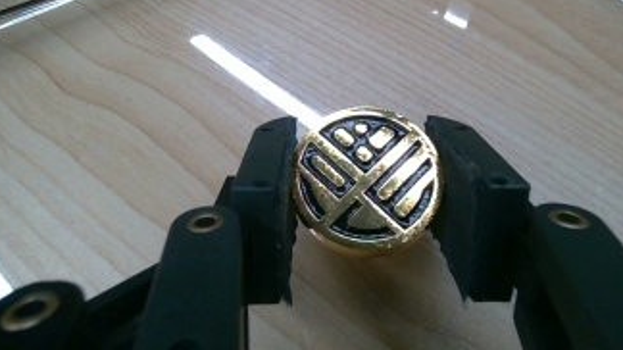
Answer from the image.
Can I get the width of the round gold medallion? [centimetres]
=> 2.9 centimeters
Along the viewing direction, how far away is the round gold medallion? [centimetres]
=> 8.3 centimeters
